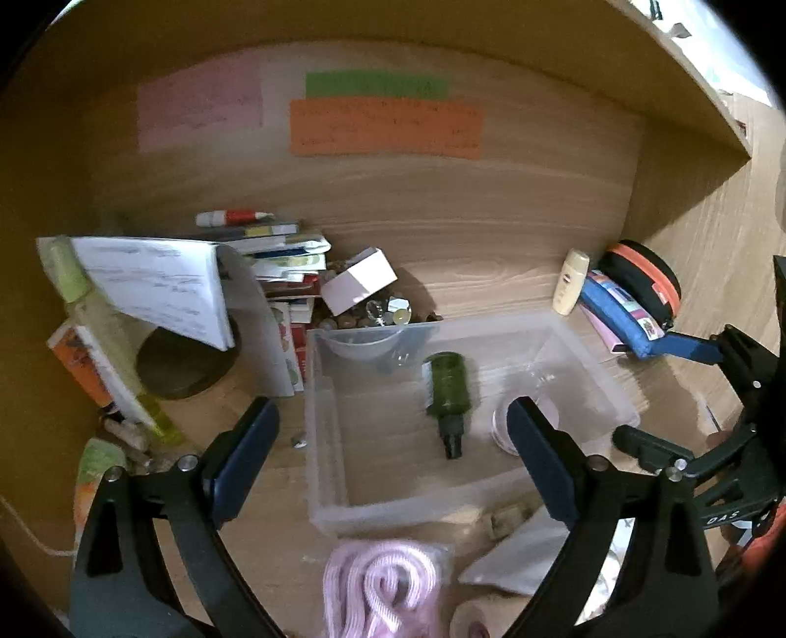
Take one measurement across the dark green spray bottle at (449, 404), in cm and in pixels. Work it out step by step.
Physical size ≈ 3.9 cm
Endpoints: (427, 406), (472, 404)
Apparent size = √((472 - 427)² + (406 - 404)²) = 45 px
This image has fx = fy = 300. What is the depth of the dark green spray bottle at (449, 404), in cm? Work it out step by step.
Depth = focal length · physical size / apparent size = 300 · 3.9 / 45 = 26.0 cm
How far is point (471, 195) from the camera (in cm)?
33.0
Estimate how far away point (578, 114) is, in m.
0.28
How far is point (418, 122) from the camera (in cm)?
26.7
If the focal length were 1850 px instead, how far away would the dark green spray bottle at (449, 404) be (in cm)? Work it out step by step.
Depth = focal length · physical size / apparent size = 1850 · 3.9 / 45 = 160.3 cm
